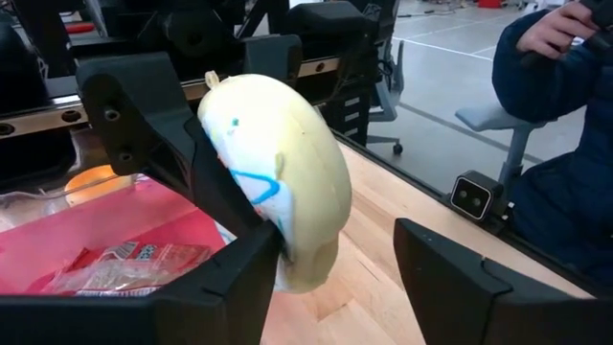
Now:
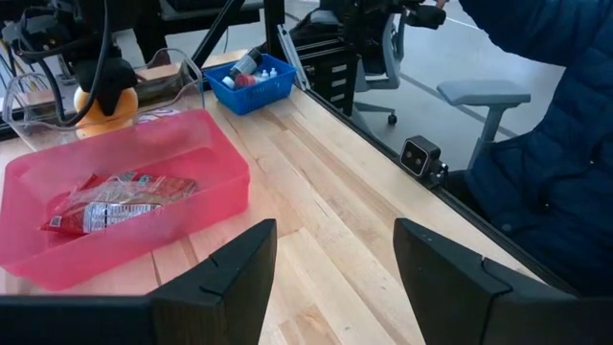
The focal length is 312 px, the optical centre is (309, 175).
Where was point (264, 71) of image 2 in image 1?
hidden
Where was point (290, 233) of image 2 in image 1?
[337, 309]
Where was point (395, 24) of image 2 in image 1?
[392, 56]
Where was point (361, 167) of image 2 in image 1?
[405, 212]
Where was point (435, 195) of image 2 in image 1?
[504, 242]
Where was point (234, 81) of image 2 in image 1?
hidden
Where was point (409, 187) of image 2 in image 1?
[469, 233]
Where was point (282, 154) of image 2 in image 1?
hidden
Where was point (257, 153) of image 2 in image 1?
hidden
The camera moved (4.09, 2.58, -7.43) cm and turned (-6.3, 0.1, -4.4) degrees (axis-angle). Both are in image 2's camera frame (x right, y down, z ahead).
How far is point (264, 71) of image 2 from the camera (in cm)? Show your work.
In image 1: hidden, so can't triangulate
Estimated depth ≈ 62.2 cm
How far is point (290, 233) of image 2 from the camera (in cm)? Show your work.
In image 1: (337, 309)
Lens distortion: small
Corrected for the turn = (337, 309) rotated by (6.3, -0.1, 4.4) degrees = (327, 272)
Shift in y = 272 − 233 = 39 px
Pixels from centre = 272 − 175 = 97 px
Depth = (focal length × move down − pixels from centre × move ahead) ÷ shift = (312 × 2.58 − 97 × (-7.43)) ÷ 39 = (804.96 − (-720.71)) ÷ 39 = 1525.67 ÷ 39 = 39.1 cm
